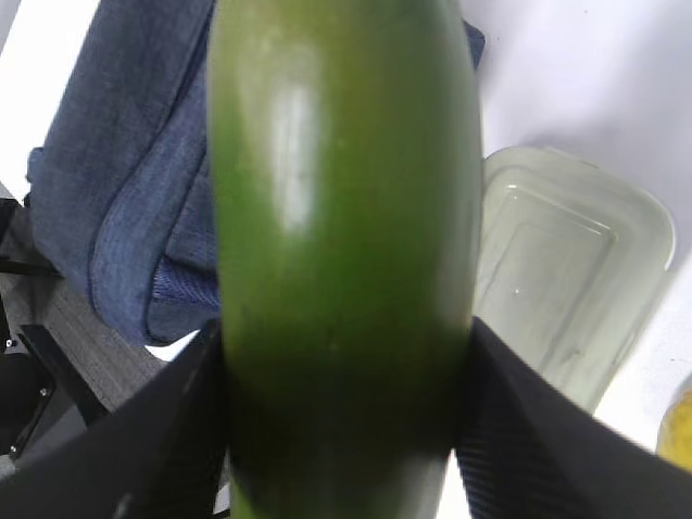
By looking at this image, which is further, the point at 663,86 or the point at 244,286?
the point at 663,86

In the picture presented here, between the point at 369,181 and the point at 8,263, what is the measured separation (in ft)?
6.879

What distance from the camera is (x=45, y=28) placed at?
617 millimetres

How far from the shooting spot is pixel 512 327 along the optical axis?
0.908 ft

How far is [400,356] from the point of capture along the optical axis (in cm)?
8.5

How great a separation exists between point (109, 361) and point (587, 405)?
185.5cm

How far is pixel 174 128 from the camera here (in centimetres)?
25.9

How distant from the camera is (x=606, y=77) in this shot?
0.310 meters

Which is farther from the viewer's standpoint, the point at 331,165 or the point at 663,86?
the point at 663,86

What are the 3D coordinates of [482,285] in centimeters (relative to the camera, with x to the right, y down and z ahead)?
(7.3, 1.4, 28.5)

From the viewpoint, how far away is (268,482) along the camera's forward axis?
0.316 feet

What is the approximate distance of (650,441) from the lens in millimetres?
299

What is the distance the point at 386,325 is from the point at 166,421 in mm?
35

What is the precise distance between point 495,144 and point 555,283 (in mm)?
116

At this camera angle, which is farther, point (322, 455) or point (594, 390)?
point (594, 390)

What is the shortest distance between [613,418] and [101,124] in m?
0.316

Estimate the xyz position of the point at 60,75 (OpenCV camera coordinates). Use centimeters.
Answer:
(-32.1, -20.8, 59.9)

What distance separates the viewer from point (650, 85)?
29.9 cm

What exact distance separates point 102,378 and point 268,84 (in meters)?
2.022

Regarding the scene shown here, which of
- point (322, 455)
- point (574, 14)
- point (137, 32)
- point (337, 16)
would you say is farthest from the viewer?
point (574, 14)

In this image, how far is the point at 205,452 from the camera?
0.093m

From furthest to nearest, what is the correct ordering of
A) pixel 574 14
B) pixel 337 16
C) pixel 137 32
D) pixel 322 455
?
pixel 574 14
pixel 137 32
pixel 322 455
pixel 337 16

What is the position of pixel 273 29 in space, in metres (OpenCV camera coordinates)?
(-0.010, -0.031, 0.071)
